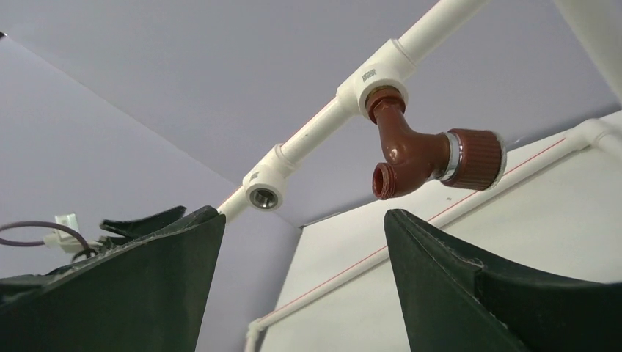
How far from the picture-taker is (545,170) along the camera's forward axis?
20.44 inches

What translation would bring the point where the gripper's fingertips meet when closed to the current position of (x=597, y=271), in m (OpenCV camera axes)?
(0.359, 0.102, 0.237)

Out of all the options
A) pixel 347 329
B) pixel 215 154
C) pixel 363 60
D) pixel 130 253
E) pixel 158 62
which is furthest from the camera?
pixel 215 154

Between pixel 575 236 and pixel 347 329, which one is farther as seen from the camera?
pixel 347 329

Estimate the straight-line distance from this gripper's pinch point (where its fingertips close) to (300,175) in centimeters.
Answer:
73.2

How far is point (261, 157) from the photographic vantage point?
870mm

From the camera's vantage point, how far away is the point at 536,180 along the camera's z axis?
1.708 feet

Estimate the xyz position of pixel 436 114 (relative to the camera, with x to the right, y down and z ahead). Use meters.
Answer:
(0.241, -0.113, 0.596)

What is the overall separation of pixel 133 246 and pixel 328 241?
817mm

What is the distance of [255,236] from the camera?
100.4 cm

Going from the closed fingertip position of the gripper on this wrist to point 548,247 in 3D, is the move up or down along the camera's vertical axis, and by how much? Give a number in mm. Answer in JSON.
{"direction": "down", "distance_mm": 86}

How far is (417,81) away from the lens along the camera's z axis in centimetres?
55.8

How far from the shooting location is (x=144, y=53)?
692 millimetres

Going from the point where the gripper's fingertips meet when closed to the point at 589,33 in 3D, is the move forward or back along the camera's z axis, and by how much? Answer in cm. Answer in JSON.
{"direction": "forward", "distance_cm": 8.4}

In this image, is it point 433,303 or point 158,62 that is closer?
point 433,303

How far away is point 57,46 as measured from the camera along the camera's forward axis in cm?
75.6

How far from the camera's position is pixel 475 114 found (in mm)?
569

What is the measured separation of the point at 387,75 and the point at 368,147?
48.7cm

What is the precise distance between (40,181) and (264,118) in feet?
1.729

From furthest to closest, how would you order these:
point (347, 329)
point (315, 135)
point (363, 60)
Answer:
point (347, 329), point (363, 60), point (315, 135)

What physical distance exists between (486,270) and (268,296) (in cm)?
96.4

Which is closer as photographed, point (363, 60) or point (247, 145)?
point (363, 60)

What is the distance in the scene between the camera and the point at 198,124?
0.837m

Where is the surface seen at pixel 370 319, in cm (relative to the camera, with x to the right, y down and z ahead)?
(12.0, 28.1, 61.2)

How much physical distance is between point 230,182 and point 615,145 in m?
0.892

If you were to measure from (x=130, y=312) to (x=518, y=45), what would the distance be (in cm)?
57.2

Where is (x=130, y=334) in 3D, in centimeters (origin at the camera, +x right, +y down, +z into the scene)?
(-4.2, 3.7, 7.3)
